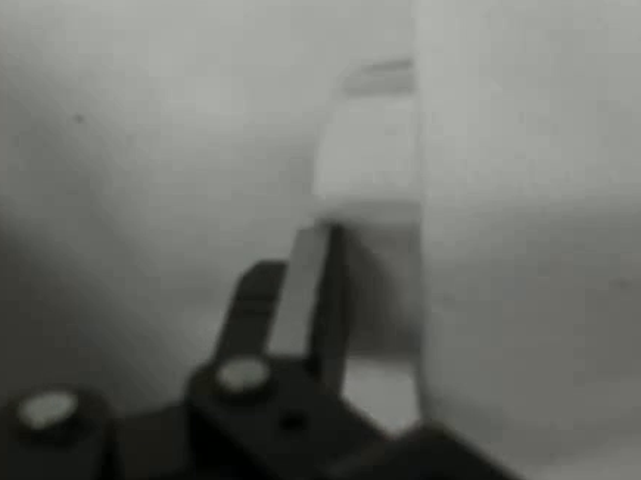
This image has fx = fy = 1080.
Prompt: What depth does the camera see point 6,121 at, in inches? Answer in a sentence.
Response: From the viewpoint of this photo, point 6,121 is 6.9 in away.

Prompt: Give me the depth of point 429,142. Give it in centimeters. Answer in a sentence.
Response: The estimated depth of point 429,142 from the camera is 15.9 cm.

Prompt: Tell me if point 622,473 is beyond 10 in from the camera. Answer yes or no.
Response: no

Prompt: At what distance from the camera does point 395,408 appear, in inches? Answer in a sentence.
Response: Point 395,408 is at a depth of 6.8 in.

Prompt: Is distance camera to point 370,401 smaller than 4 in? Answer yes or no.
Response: no

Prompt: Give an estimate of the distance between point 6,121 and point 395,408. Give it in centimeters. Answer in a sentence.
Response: From point 6,121 to point 395,408 it is 7.6 cm.

